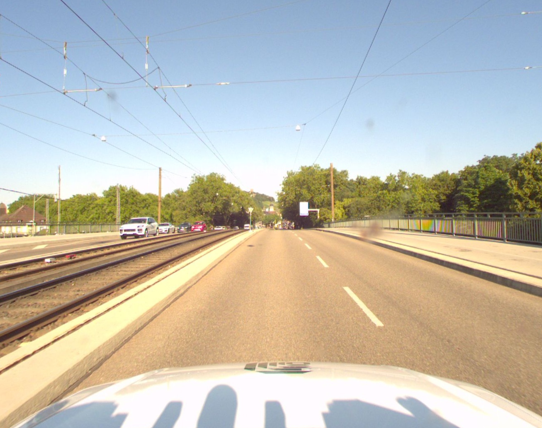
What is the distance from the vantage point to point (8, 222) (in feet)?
99.8

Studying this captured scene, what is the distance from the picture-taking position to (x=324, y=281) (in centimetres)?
890

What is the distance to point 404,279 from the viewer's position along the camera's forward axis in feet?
29.3

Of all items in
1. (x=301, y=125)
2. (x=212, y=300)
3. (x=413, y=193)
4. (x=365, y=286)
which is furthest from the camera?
(x=413, y=193)

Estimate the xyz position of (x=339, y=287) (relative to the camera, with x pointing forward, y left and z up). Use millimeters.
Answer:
(8068, -1381, -1454)

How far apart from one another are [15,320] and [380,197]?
247 feet

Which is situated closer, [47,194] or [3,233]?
[3,233]

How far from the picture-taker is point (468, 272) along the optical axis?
9.83 metres

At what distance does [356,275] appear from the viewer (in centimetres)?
961

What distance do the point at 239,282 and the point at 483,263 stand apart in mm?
6199

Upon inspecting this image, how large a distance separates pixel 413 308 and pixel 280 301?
2.18m

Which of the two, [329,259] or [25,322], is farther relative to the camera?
[329,259]

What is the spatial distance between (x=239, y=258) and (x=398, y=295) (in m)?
7.01

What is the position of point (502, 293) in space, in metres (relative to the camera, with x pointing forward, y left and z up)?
(7.41, -4.27, -1.44)

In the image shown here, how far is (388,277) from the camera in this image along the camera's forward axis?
9.16 m

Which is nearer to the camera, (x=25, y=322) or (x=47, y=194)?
(x=25, y=322)

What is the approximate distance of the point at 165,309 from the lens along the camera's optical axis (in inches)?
253

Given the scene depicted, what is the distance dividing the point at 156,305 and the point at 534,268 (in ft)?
26.7

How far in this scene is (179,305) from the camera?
22.0ft

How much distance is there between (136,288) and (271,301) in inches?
97.6

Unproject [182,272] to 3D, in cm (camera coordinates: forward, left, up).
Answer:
(919, 202, -133)

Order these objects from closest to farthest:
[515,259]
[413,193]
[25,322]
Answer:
[25,322] < [515,259] < [413,193]

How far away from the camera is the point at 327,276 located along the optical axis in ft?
31.3
